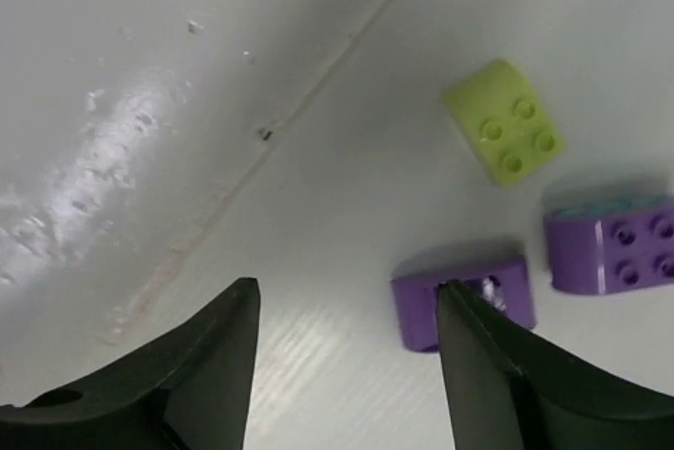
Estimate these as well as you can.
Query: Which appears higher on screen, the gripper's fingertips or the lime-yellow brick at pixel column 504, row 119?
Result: The lime-yellow brick at pixel column 504, row 119.
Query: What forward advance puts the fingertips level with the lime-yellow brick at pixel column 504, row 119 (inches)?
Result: 4.0 inches.
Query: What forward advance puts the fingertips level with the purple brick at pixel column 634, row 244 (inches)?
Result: 2.1 inches.
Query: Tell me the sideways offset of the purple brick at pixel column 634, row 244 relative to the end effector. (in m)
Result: 0.112 meters to the right.
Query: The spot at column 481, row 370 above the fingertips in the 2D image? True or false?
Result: False.
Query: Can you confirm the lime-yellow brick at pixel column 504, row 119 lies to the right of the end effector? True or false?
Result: True.
